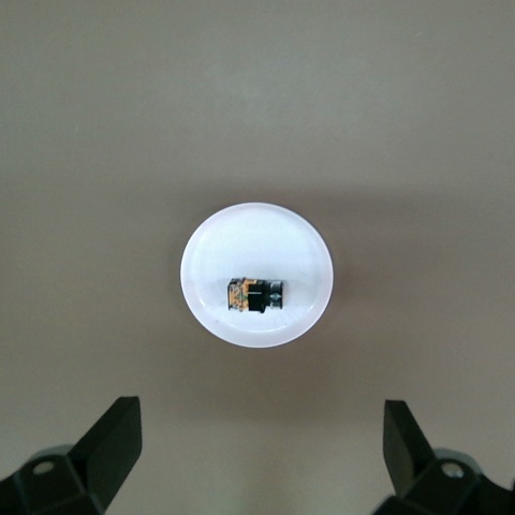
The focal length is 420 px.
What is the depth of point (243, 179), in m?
0.491
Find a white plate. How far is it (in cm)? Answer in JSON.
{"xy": [253, 240], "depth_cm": 50.6}
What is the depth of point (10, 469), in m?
0.604
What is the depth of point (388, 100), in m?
0.467
